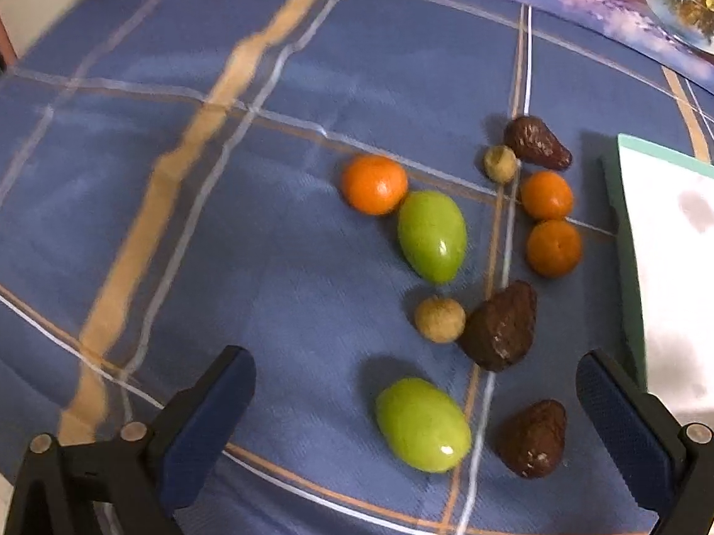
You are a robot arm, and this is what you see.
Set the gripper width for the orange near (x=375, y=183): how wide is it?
3.8 centimetres
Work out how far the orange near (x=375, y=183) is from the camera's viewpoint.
21.2 centimetres
